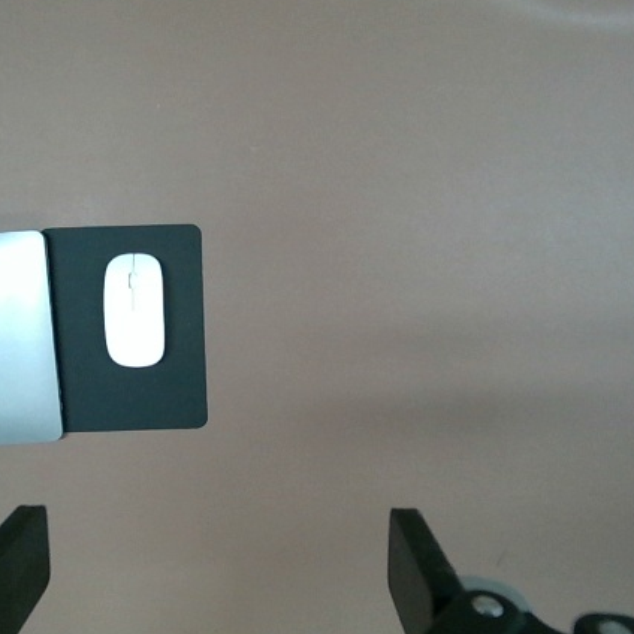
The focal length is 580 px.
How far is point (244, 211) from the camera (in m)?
0.59
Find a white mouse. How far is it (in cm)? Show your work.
Position in the image: (135, 274)
Edges: (133, 253), (133, 367)
Size in pixels = 367 - 253 = 114 px
True size: about 11.4 cm
Depth = focal length * true size / size in pixels = 580 * 11.4 / 114 = 58.0 cm
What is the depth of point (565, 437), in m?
0.61
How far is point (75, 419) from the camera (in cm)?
59.5
